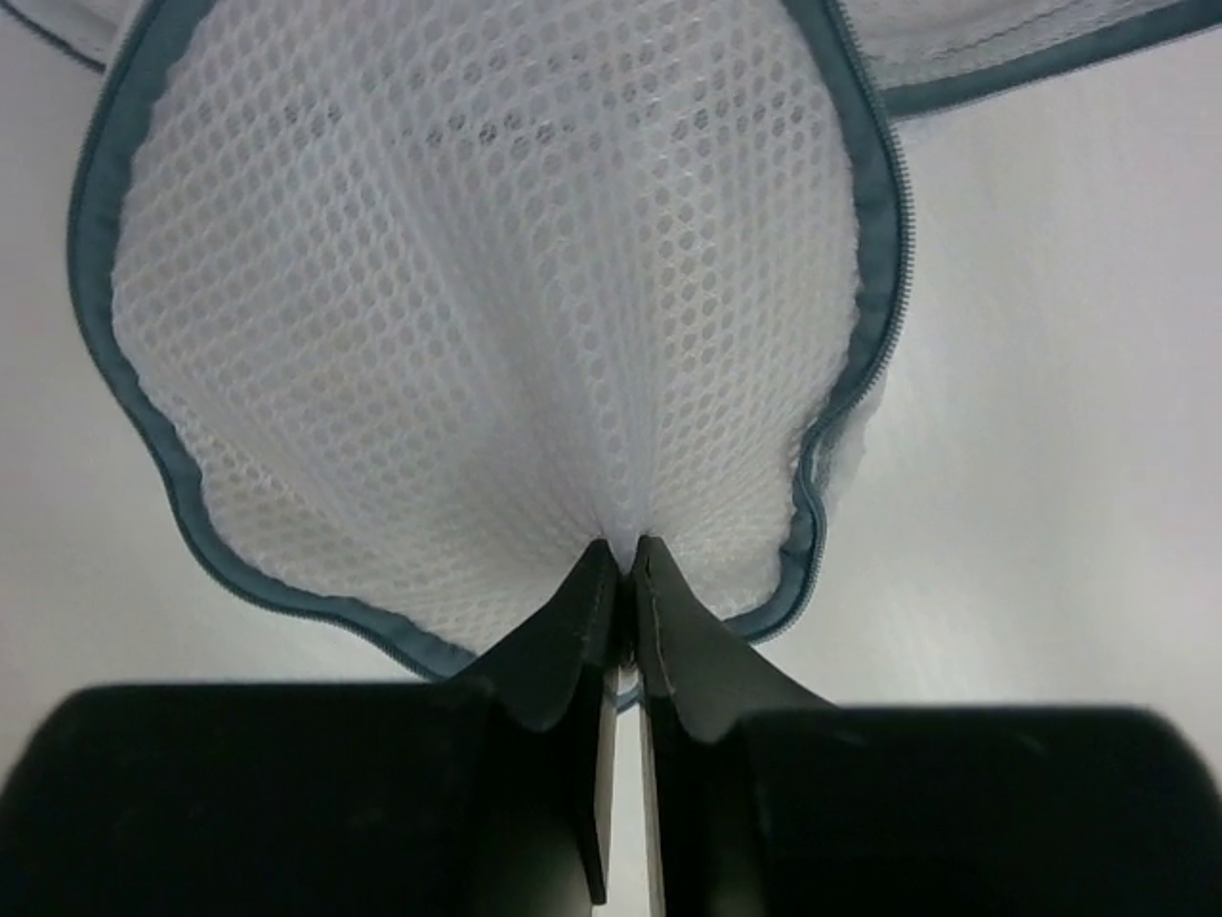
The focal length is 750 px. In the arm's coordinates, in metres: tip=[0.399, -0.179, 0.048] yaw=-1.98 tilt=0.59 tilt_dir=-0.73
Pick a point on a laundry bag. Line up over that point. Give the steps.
Laundry bag: pixel (497, 285)
Spot straight below the gripper: (618, 540)
Error right in the image ≈ -0.022 m
Error up in the image ≈ 0.053 m
Image right, in the arm's axes = (cos(yaw), sin(yaw)) = (cos(-1.98), sin(-1.98)) = (-0.398, -0.917)
Image up, in the arm's axes = (-sin(yaw), cos(yaw)) = (0.917, -0.398)
Move = error right · image right + error up · image up = -0.022 · (-0.398, -0.917) + 0.053 · (0.917, -0.398) = (0.057, -0.001) m
New position = tip + move = (0.399, -0.179) + (0.057, -0.001) = (0.456, -0.180) m
Distance to move = √(0.057² + (-0.001)²) = 0.057 m
Lined up already (within 0.02 m)? 0.057 ≥ 0.02, so no
